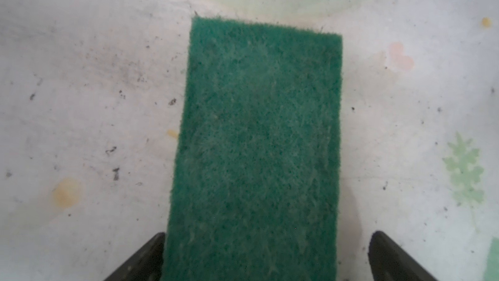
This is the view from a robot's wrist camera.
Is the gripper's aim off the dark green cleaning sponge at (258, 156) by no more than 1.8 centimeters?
No

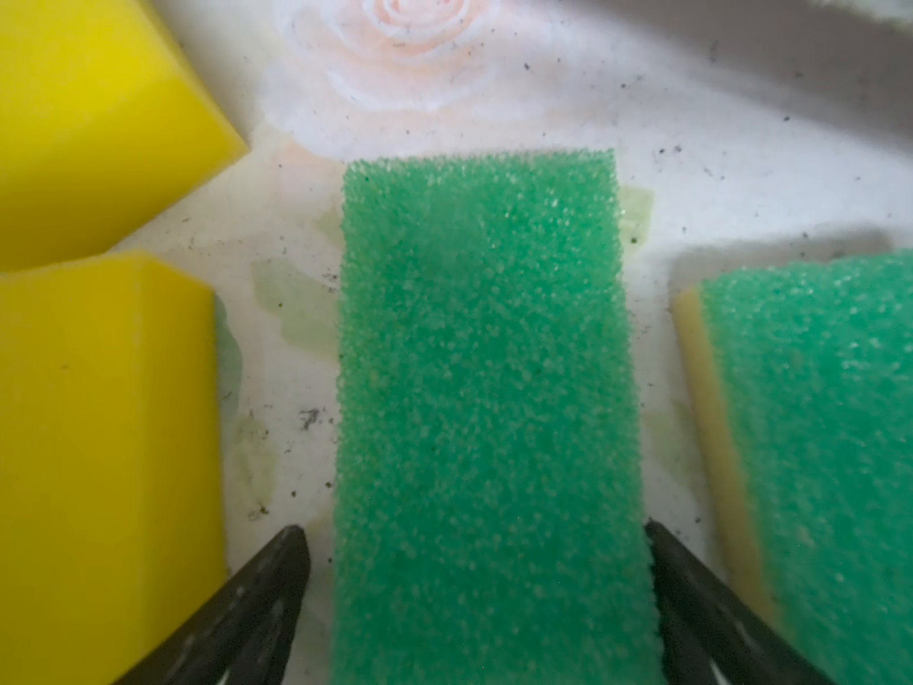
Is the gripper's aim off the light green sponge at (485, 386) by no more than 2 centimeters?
No

